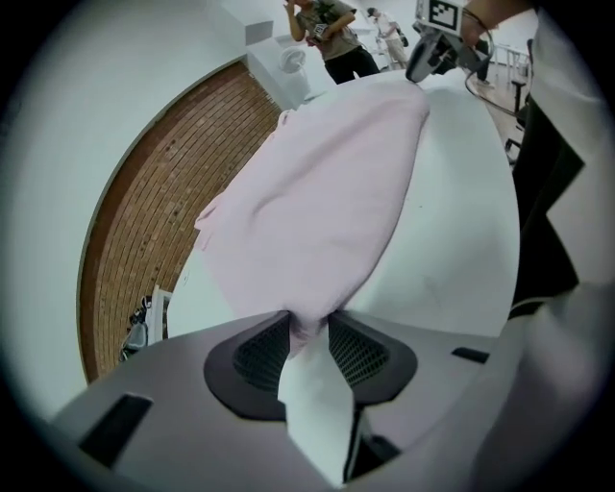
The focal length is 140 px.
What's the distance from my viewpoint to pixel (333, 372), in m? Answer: 0.089 m, roughly.
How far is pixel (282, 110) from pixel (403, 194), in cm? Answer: The distance is about 190.6 cm.
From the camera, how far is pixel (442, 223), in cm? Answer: It's 8.8 cm away.
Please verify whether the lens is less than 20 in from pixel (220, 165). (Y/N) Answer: N
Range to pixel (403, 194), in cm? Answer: Close to 12.3 cm.
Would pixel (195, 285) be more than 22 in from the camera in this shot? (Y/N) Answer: N
